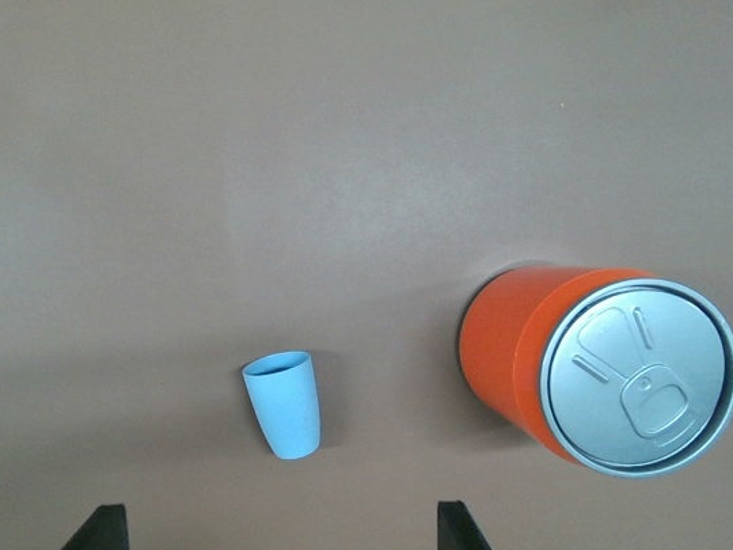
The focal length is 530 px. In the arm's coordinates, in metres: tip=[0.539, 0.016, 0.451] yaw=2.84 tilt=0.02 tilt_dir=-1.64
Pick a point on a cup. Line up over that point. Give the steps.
Cup: pixel (283, 404)
Spot straight below the gripper: (307, 333)
Offset right in the image ≈ -0.027 m
Offset up in the image ≈ -0.067 m
Image right, in the arm's axes = (cos(yaw), sin(yaw)) = (cos(2.84), sin(2.84)) = (-0.955, 0.297)
Image up, in the arm's axes = (-sin(yaw), cos(yaw)) = (-0.297, -0.955)
Move = offset right · image right + offset up · image up = -0.027 · (-0.955, 0.297) + (-0.067) · (-0.297, -0.955) = (0.046, 0.056) m
Goal = tip + move = (0.539, 0.016) + (0.046, 0.056) = (0.585, 0.072) m
Length of the move = √(0.046² + 0.056²) = 0.072 m
Lined up before the move (within 0.02 m)? 0.072 ≥ 0.02, so no
